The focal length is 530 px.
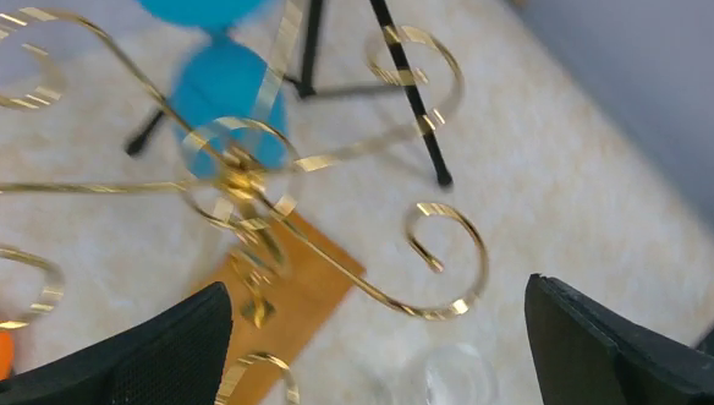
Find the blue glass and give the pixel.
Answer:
(215, 86)

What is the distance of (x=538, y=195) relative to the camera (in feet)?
2.172

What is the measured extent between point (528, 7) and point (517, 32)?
0.341 feet

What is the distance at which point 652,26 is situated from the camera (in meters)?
0.693

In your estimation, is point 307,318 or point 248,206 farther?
point 307,318

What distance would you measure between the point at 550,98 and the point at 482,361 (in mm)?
384

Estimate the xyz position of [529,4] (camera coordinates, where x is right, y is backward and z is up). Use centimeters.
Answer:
(27.7, -83.8, 31.6)

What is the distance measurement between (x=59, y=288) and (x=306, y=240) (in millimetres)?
244

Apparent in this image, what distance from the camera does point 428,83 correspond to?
68.4 cm

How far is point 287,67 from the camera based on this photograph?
0.678 meters

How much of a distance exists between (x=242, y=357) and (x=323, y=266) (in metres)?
0.124

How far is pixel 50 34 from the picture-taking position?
0.596m

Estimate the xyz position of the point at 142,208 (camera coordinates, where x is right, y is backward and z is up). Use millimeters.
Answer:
(-228, -575, -7)

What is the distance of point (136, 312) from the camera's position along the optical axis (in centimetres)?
53.2

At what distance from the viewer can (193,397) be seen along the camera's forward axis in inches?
4.60

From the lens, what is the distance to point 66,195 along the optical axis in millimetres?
568

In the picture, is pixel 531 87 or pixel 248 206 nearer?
pixel 248 206

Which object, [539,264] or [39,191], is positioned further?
[539,264]
